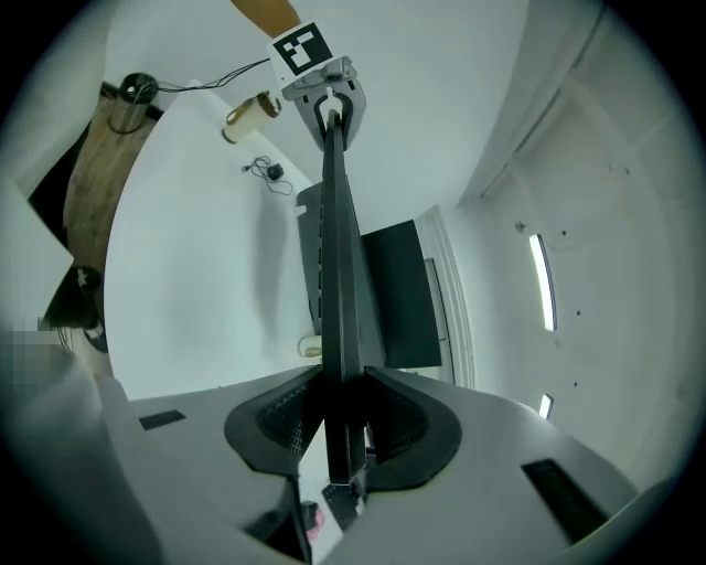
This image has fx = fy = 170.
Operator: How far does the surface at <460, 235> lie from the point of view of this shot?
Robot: 280.5cm
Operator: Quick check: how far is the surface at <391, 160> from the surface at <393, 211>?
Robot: 119.3cm
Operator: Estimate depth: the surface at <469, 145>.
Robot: 135.6cm
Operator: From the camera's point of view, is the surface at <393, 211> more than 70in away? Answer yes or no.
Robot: yes
